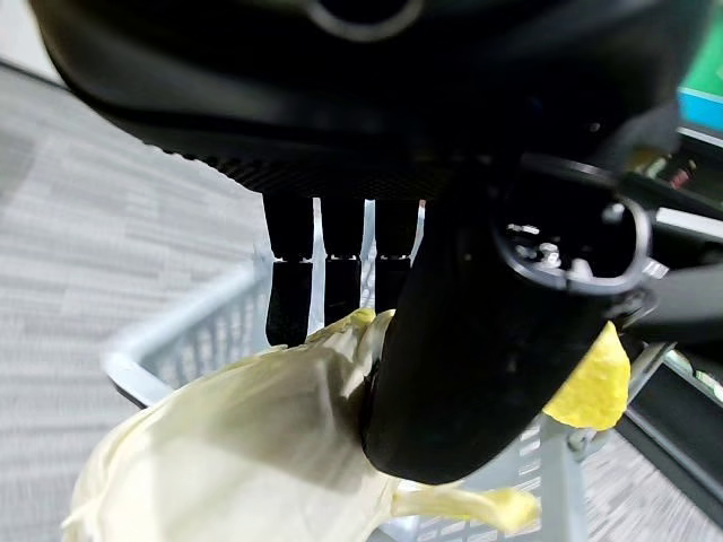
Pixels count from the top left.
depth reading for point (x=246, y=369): 10.0cm
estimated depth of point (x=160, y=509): 8.0cm
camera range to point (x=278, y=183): 7.3cm
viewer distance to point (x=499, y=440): 7.2cm
